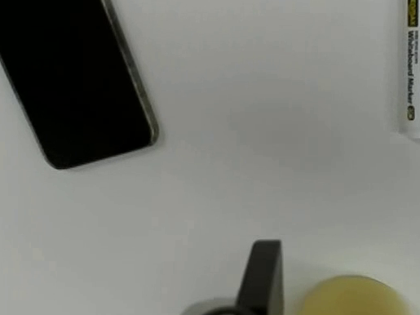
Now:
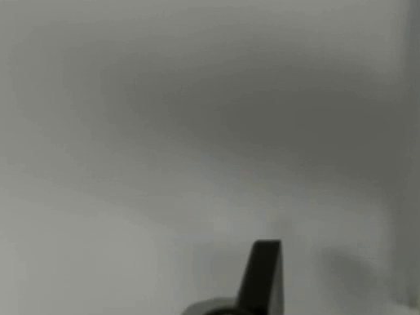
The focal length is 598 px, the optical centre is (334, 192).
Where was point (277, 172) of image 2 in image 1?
[328, 61]
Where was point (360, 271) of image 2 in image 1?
[373, 113]
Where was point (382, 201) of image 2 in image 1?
[382, 73]
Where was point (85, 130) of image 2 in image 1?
[233, 46]
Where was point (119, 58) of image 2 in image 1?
[251, 7]
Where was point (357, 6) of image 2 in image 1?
out of view
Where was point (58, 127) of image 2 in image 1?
[220, 45]
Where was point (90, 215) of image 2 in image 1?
[234, 91]
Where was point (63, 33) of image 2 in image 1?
out of view
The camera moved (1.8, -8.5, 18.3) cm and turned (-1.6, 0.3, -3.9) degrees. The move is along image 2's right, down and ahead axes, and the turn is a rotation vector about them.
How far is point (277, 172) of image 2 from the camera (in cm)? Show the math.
Match in image 1: (328, 61)
Lens distortion: small
Corrected for the turn = (328, 61) rotated by (1.6, -0.3, 3.9) degrees = (334, 43)
Disparity in y = 43 - 172 = -129 px
Pixels from centre = 43 - 192 = -149 px
Depth = (focal length * move down - pixels from centre * move ahead) / disparity = (598 * (-8.5) - (-149) * 18.3) / (-129) = (-5083 - (-2726.7)) / (-129) = -2356.3 / (-129) = 18.3 cm
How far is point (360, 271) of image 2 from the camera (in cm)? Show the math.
Match in image 1: (373, 113)
Lens distortion: small
Corrected for the turn = (373, 113) rotated by (1.6, -0.3, 3.9) degrees = (376, 99)
Disparity in y = 99 - 271 = -172 px
Pixels from centre = 99 - 192 = -93 px
Depth = (focal length * move down - pixels from centre * move ahead) / disparity = (598 * (-8.5) - (-93) * 18.3) / (-172) = (-5083 - (-1701.9)) / (-172) = -3381.1 / (-172) = 19.7 cm
